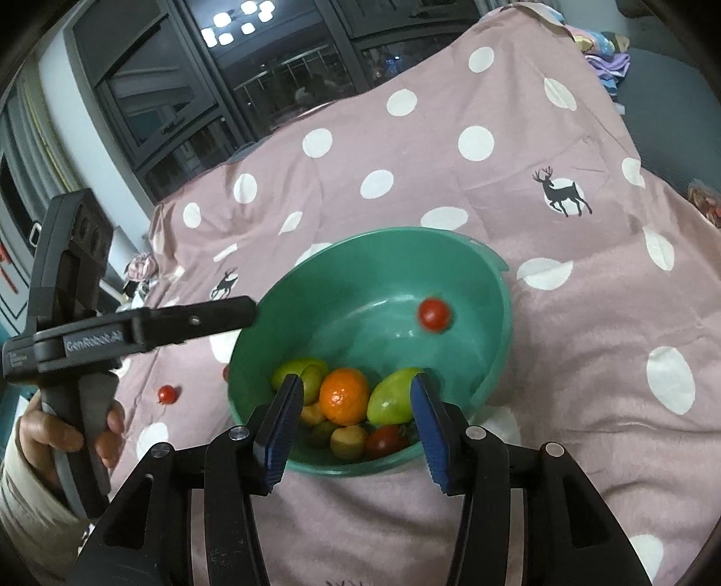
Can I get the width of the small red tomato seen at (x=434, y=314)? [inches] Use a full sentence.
Edge to edge, the small red tomato seen at (x=434, y=314) spans 1.2 inches.
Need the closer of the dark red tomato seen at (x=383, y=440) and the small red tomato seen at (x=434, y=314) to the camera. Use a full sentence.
Of the dark red tomato seen at (x=383, y=440) and the small red tomato seen at (x=434, y=314), the lower depth value goes to the dark red tomato.
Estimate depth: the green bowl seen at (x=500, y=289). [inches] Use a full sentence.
Along the camera's viewing axis, the green bowl seen at (x=500, y=289) is 5.8 inches out.
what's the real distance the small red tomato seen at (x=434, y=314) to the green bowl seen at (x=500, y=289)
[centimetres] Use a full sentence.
In the real scene, the small red tomato seen at (x=434, y=314) and the green bowl seen at (x=500, y=289) are separated by 8.5 centimetres, point to point.
